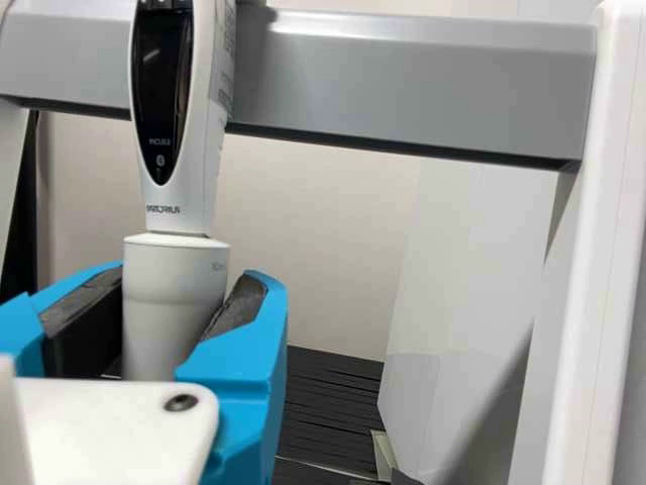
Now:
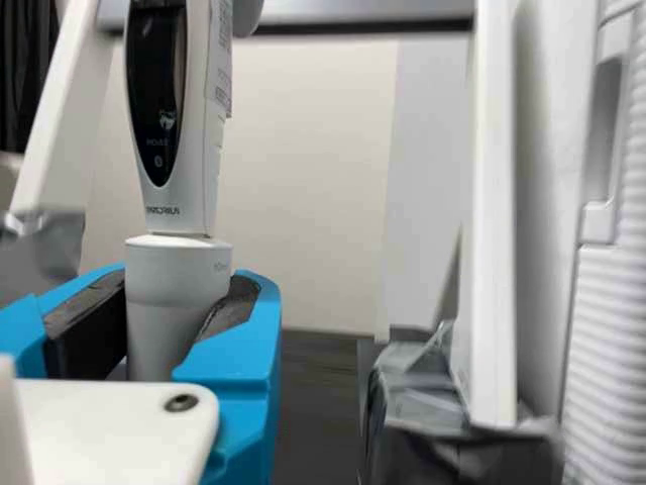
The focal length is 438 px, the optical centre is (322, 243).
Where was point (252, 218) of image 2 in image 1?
[259, 207]
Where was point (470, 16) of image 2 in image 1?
[569, 160]
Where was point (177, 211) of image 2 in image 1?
moved
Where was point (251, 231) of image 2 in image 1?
[257, 221]
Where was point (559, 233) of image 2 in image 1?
out of view
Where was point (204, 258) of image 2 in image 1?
moved
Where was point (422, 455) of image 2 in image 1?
out of view
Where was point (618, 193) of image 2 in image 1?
out of view
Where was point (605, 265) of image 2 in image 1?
out of view
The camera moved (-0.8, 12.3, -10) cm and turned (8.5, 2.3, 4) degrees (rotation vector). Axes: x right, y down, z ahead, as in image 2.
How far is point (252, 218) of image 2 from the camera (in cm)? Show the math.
In image 1: (259, 207)
Lens distortion: small
Without the rotation = (259, 207) rotated by (-8.5, -2.3, -4) degrees = (241, 277)
Disparity in y = 277 - 218 = 59 px
Pixels from centre = 277 - 243 = 34 px
Depth = (focal length * move down - pixels from centre * move ahead) / disparity = (438 * 12.3 - 34 * (-10)) / 59 = (5387.4 - (-340)) / 59 = 5727.4 / 59 = 97.1 cm
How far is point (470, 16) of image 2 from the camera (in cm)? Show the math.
In image 1: (569, 160)
Lens distortion: small
Without the rotation = (569, 160) rotated by (-8.5, -2.3, -4) degrees = (538, 211)
Disparity in y = 211 - 16 = 195 px
Pixels from centre = 211 - 243 = -32 px
Depth = (focal length * move down - pixels from centre * move ahead) / disparity = (438 * 12.3 - (-32) * (-10)) / 195 = (5387.4 - 320) / 195 = 5067.4 / 195 = 26.0 cm
